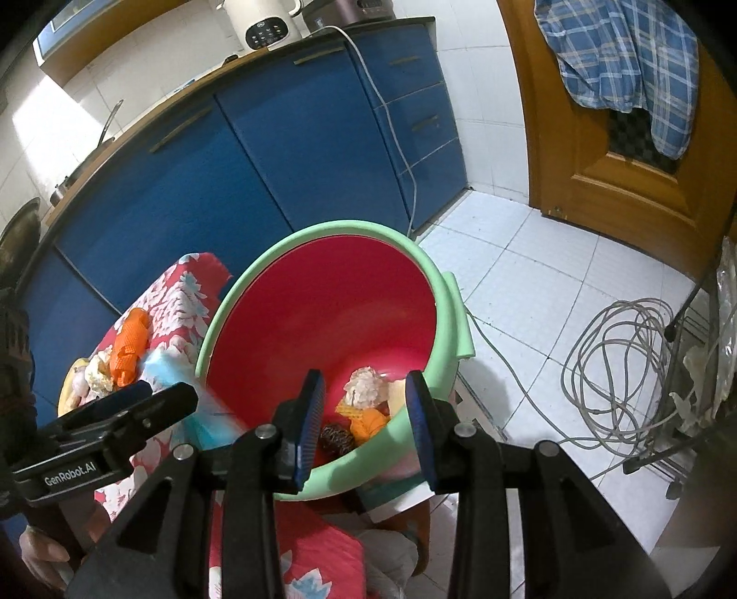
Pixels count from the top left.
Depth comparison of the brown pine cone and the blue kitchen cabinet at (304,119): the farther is the blue kitchen cabinet.
